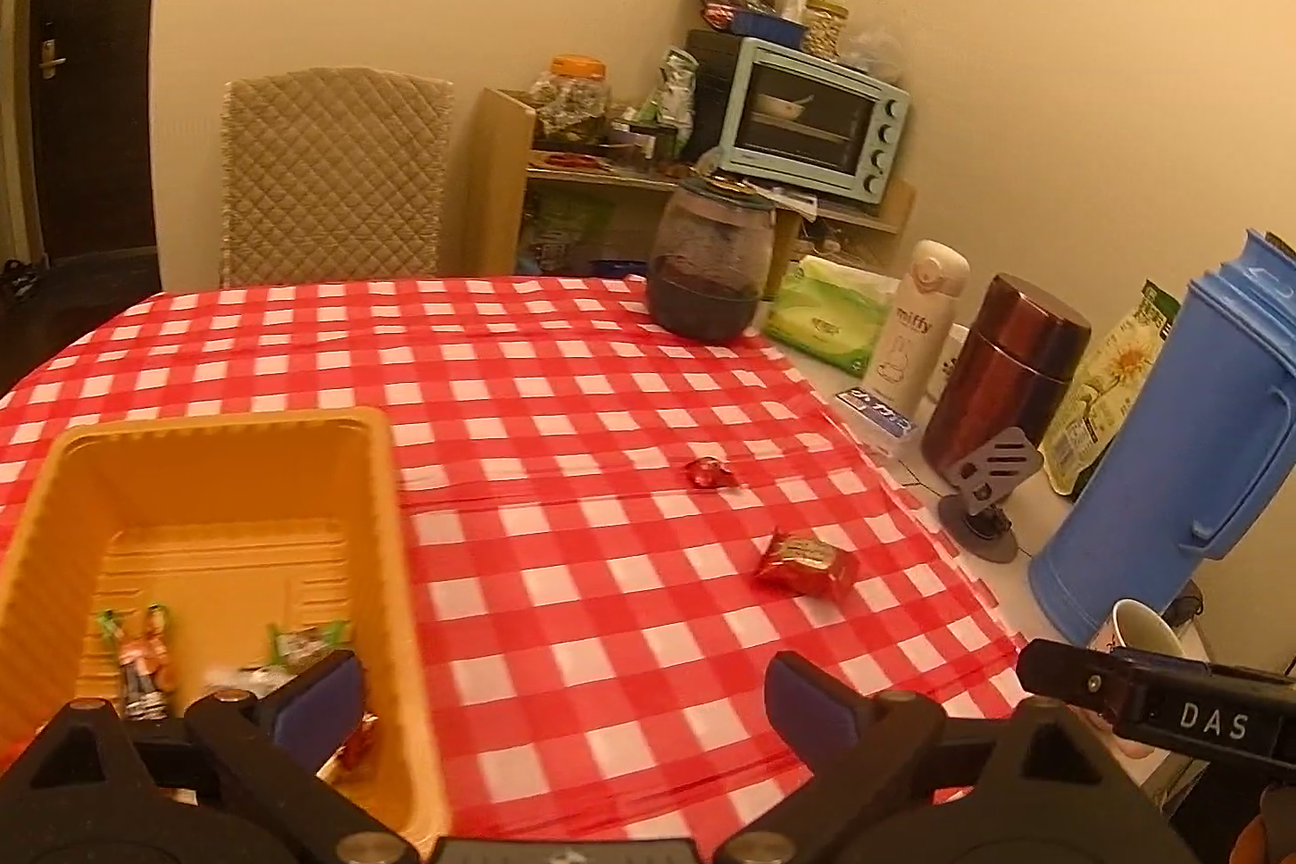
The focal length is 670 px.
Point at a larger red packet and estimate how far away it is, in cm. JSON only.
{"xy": [805, 560], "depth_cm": 40.6}
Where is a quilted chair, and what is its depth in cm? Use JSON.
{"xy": [336, 175], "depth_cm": 109.8}
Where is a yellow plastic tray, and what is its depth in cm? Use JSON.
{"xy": [396, 557], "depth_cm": 30.5}
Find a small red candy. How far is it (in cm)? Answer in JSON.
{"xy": [710, 474], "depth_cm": 48.6}
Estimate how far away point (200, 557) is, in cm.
36.0
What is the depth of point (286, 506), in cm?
39.2
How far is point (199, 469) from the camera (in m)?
0.363
